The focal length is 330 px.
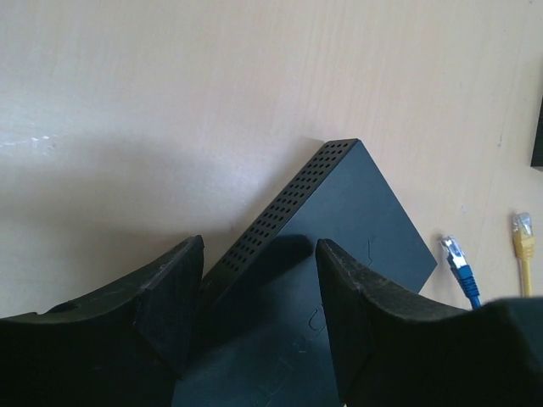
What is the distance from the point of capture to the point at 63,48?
121 mm

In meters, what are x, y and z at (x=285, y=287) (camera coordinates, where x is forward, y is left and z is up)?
(0.147, -0.005, -0.035)

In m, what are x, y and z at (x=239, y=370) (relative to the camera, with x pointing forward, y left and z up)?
(0.140, 0.015, -0.069)

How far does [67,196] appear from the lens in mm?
126

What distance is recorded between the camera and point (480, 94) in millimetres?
245

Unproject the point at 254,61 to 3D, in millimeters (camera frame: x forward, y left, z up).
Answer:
(157, 9, 70)

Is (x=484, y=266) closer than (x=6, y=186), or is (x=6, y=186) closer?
(x=6, y=186)

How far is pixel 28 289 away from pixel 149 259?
4.4cm

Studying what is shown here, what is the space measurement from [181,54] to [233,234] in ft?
0.27

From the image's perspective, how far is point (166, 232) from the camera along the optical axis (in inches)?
5.72

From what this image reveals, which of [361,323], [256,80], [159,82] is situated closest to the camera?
[361,323]

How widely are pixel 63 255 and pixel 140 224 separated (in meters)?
0.03

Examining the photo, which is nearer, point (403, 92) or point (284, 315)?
point (284, 315)

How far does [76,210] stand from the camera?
12.8 centimetres

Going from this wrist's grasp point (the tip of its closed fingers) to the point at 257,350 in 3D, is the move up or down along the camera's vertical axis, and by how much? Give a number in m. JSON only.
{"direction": "down", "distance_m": 0.046}

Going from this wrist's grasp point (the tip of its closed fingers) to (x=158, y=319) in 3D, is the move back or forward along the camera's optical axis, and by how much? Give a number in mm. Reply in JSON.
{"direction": "back", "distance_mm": 58}

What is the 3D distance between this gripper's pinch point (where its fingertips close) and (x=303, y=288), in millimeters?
28

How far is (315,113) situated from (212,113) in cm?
5.7

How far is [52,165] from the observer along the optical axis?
0.12 metres

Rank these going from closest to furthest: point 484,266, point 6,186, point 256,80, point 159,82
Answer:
point 6,186 < point 159,82 < point 256,80 < point 484,266

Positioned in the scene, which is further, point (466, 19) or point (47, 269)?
point (466, 19)

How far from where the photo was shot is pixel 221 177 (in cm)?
15.5

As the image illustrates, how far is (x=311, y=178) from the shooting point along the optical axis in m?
0.16

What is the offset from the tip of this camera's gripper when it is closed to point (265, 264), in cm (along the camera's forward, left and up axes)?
(-0.8, -0.2, -0.8)

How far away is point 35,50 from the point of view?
0.383ft

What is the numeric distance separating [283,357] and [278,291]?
32 millimetres

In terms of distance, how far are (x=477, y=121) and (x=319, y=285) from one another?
0.19 metres
